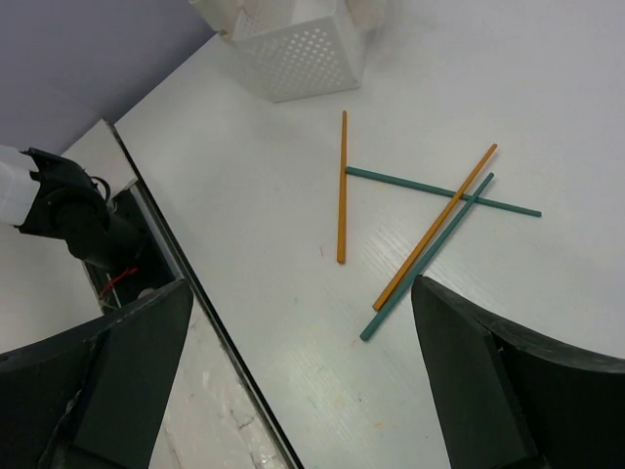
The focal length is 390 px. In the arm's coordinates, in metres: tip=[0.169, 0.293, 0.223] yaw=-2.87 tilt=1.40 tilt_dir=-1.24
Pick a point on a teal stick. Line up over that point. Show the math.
Teal stick: pixel (424, 261)
Spot straight below the gripper: (398, 374)
Error right in the picture: about 0.035 m
Error up in the picture: about 0.090 m
Picture right, in the arm's axes = (cos(yaw), sin(yaw)) = (cos(-2.87), sin(-2.87)) = (-0.963, -0.268)
Picture up, in the arm's axes = (-sin(yaw), cos(yaw)) = (0.268, -0.963)
Move = error right * picture right + error up * picture up = 0.035 * (-0.963, -0.268) + 0.090 * (0.268, -0.963) = (-0.010, -0.096) m
Goal = tip + move = (0.169, 0.293) + (-0.010, -0.096) = (0.159, 0.197) m
Length of the move = sqrt((-0.010)^2 + (-0.096)^2) = 0.097 m
Lined up already (within 0.02 m)? 0.097 >= 0.02, so no
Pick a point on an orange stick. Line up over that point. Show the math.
Orange stick: pixel (447, 209)
Spot straight below the gripper: (398, 374)
Error right in the picture: about 0.063 m
Error up in the picture: about 0.134 m
Picture right, in the arm's axes = (cos(yaw), sin(yaw)) = (cos(-2.87), sin(-2.87)) = (-0.963, -0.268)
Picture up, in the arm's axes = (-sin(yaw), cos(yaw)) = (0.268, -0.963)
Move = error right * picture right + error up * picture up = 0.063 * (-0.963, -0.268) + 0.134 * (0.268, -0.963) = (-0.025, -0.146) m
Goal = tip + move = (0.169, 0.293) + (-0.025, -0.146) = (0.144, 0.147) m
Length of the move = sqrt((-0.025)^2 + (-0.146)^2) = 0.148 m
Lined up already (within 0.02 m)? 0.148 >= 0.02, so no
